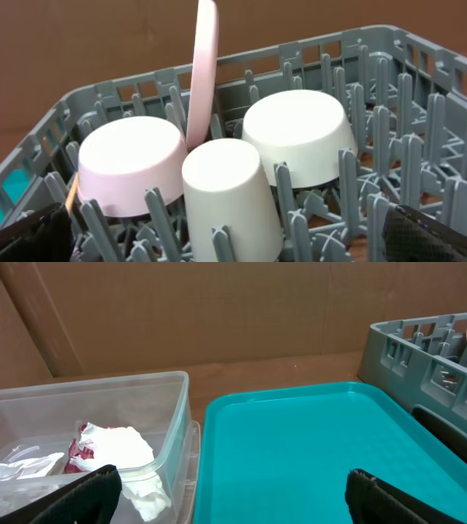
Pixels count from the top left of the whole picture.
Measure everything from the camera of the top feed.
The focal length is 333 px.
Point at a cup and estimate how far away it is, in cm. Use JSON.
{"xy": [226, 194], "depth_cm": 21.2}
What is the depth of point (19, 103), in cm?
64.6
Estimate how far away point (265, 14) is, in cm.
56.7
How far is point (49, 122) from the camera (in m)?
0.416
